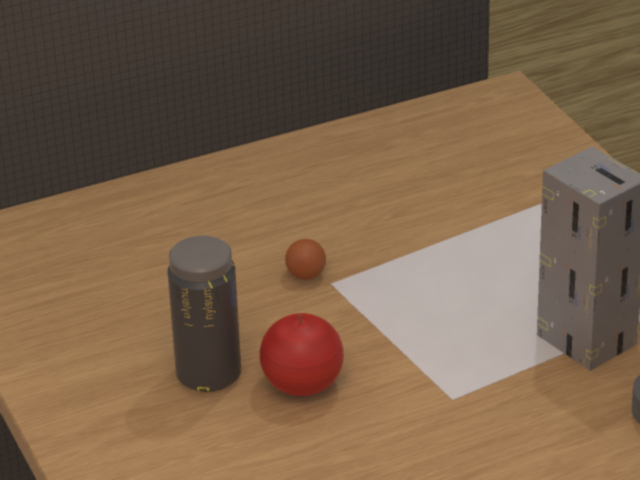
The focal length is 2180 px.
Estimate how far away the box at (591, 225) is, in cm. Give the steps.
Real span ≈ 21.9 cm
Opposite edges: (586, 368), (594, 147)
Apparent span = √((594 - 586)² + (368 - 147)²) = 221 px
Depth = focal length · real span / apparent span = 2180 · 21.9 / 221 = 216.0 cm
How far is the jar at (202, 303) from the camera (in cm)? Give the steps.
Real span ≈ 15.6 cm
Opposite edges: (199, 236), (208, 391)
Apparent span = √((208 - 199)² + (391 - 236)²) = 155 px
Depth = focal length · real span / apparent span = 2180 · 15.6 / 155 = 219.4 cm
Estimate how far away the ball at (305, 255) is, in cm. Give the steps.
Real span ≈ 4.1 cm
Opposite edges: (305, 239), (305, 279)
Apparent span = 279 - 239 = 40 px
Depth = focal length · real span / apparent span = 2180 · 4.1 / 40 = 223.4 cm
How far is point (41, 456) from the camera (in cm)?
205.8
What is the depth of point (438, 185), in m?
2.415
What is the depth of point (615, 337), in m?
2.141
